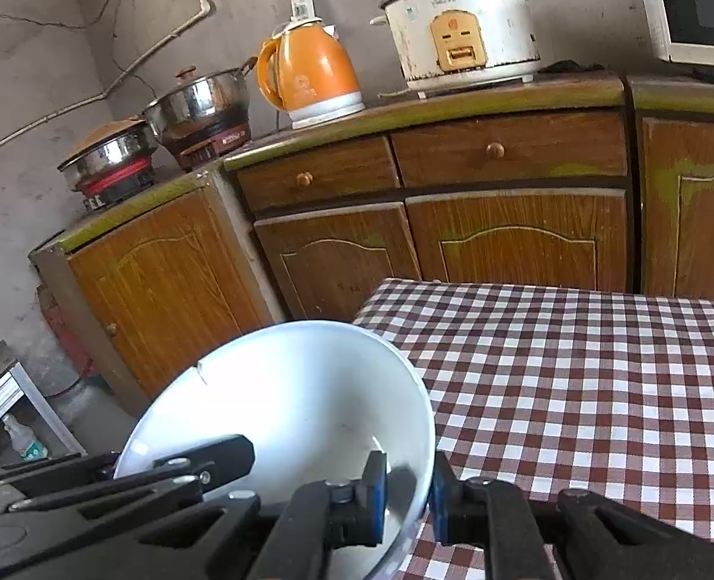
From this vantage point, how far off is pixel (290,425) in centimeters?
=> 17.3
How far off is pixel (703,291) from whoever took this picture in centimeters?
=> 51.8
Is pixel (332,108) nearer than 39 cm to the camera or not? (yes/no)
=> No
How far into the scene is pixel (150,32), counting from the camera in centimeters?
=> 138.9
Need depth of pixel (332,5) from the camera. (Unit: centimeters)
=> 106.1
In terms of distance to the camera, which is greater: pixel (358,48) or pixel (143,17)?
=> pixel (143,17)
